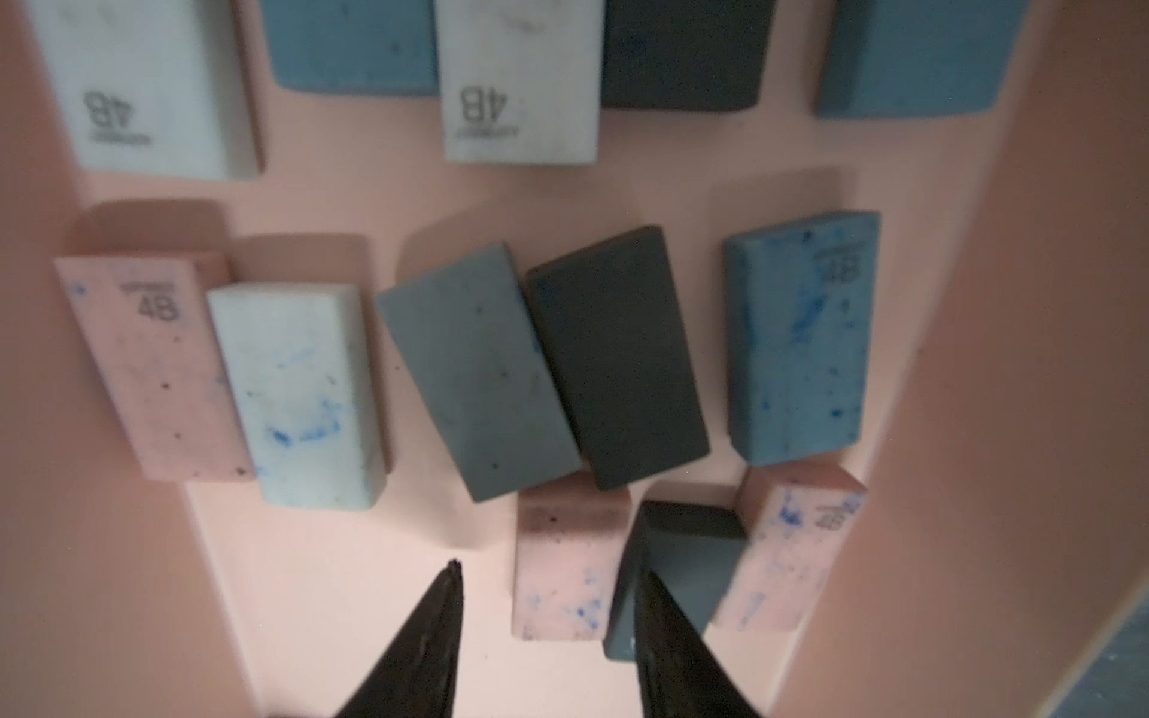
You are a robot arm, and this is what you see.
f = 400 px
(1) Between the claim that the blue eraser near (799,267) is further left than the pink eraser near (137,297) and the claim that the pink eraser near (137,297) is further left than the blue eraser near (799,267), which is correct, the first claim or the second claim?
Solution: the second claim
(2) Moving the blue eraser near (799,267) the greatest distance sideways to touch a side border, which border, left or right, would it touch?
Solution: left
